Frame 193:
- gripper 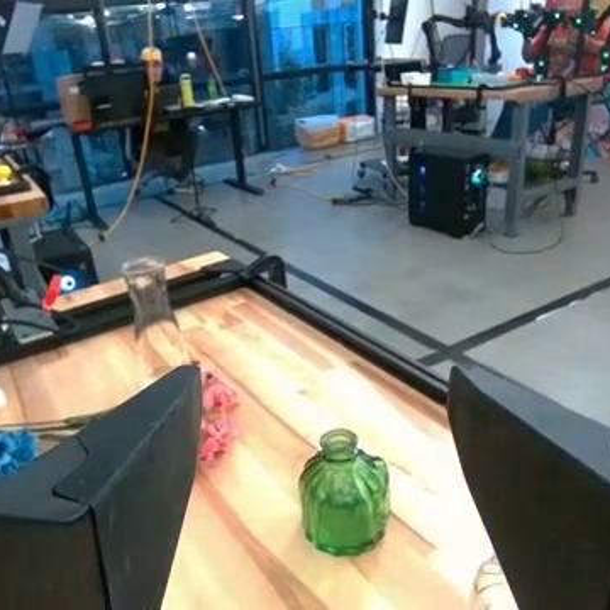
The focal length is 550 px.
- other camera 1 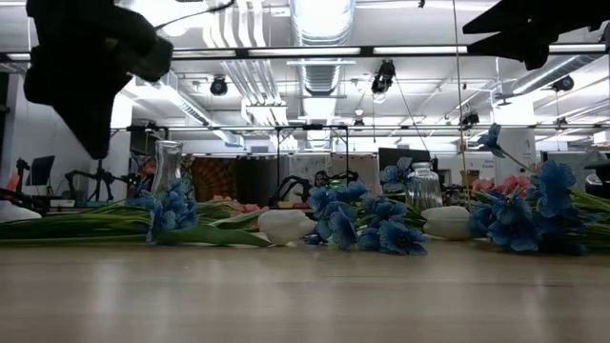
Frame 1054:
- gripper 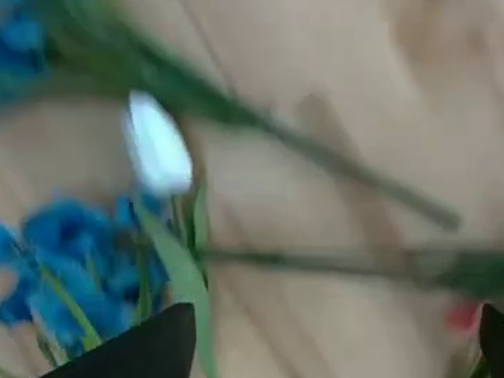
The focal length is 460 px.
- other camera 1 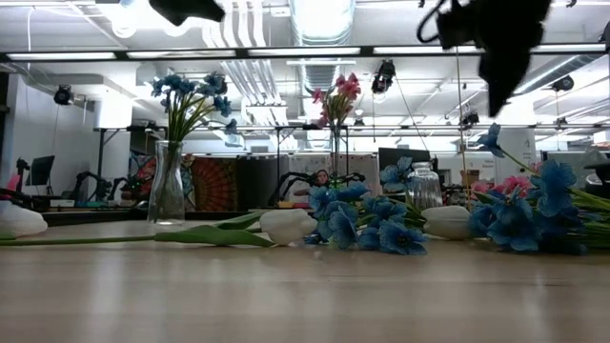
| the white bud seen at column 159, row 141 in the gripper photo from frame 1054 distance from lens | 22.3 cm |
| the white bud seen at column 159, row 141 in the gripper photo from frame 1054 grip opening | 2.6 cm |
